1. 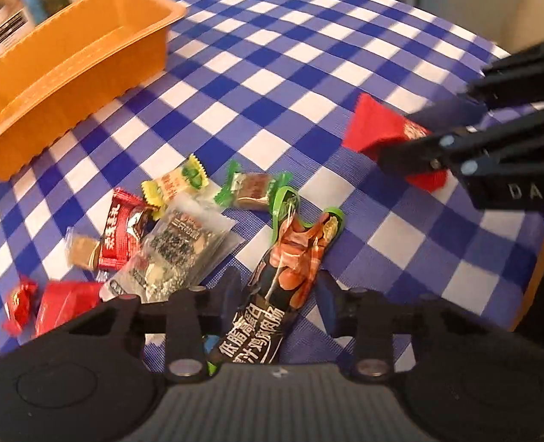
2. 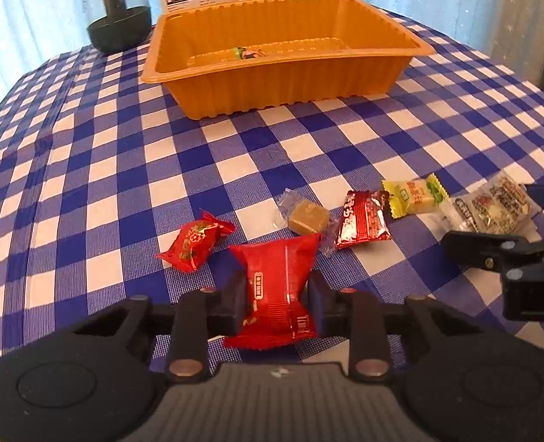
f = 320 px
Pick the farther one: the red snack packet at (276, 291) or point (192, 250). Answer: point (192, 250)
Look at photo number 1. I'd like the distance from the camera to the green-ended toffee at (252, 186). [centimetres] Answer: approx. 18.9 cm
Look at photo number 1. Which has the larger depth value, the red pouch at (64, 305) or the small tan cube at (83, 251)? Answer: the small tan cube
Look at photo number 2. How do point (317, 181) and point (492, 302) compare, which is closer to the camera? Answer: point (492, 302)
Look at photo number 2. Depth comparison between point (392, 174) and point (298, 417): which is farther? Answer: point (392, 174)
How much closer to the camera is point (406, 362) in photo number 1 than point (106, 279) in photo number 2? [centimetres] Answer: 4.0 cm
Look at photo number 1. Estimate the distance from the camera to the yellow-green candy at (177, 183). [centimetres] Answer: approx. 19.9 cm
